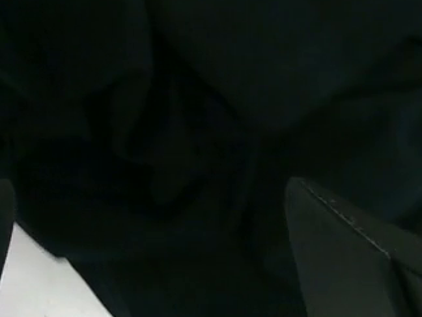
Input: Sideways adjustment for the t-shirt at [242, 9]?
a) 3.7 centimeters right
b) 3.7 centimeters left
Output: a)
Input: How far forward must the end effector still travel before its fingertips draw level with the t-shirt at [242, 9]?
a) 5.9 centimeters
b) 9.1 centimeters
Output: b)
